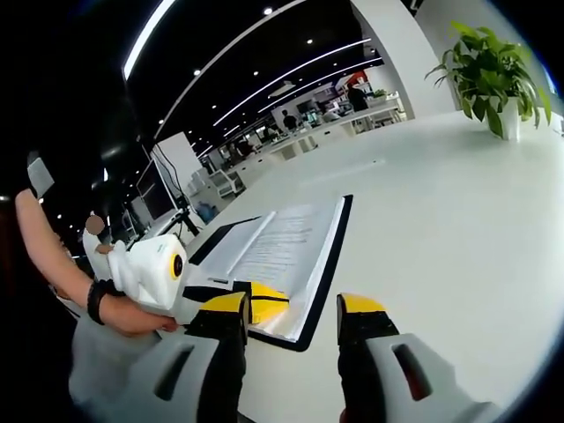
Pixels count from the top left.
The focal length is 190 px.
how far away is the surface at (x=290, y=97) from the camera in this shot
Roughly is fine.
Answer:
approx. 5165 millimetres
Say how far the surface at (x=229, y=174) is from the surface at (x=185, y=178). Roughly is fine.
Answer:
approx. 1495 millimetres
What depth does the camera see the surface at (x=322, y=230) at? Roughly is fine.
Answer:
approx. 315 millimetres
